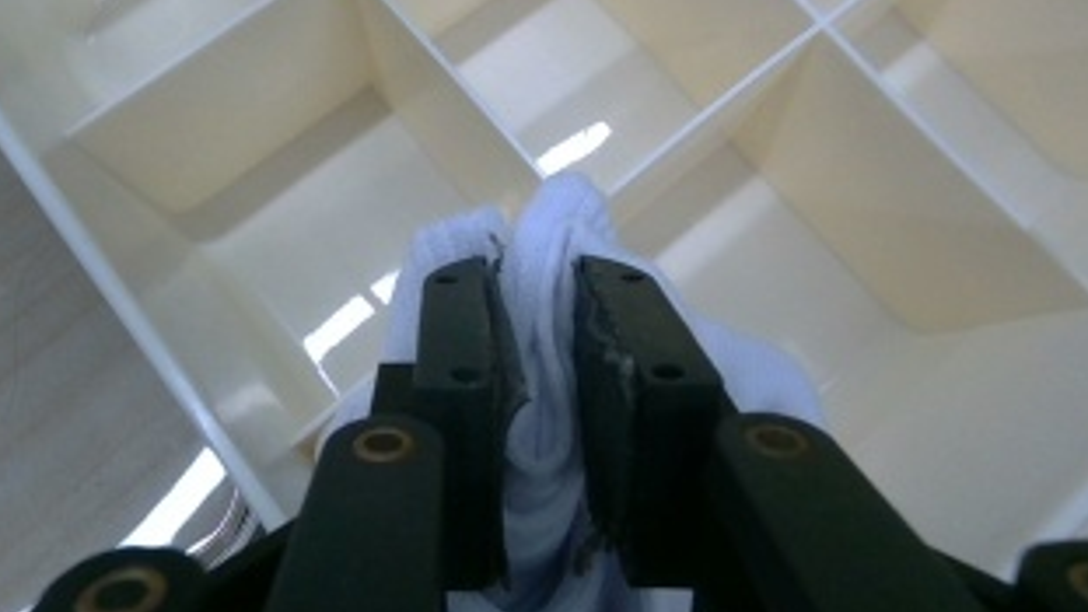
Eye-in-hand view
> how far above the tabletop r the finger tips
Around 0.055 meters.
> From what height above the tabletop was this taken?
Around 0.166 meters.
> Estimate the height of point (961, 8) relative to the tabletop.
Around 0.017 meters.
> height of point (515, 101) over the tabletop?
Around 0.000 meters.
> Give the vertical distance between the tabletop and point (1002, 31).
Around 0.020 meters.
